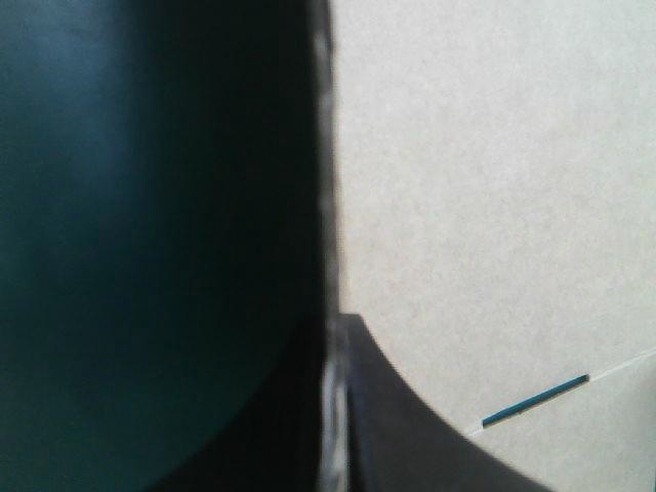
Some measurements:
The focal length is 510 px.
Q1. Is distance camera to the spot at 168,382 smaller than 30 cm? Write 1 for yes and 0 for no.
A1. 1

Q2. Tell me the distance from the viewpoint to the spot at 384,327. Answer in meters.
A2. Depth: 0.18 m.

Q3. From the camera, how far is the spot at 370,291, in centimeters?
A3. Around 17 cm.

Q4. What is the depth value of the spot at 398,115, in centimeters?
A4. Somewhere near 16 cm.

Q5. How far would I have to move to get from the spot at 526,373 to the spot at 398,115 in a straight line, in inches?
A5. The distance is about 5 in.

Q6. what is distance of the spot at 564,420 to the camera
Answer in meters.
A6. Looks like 0.24 m.

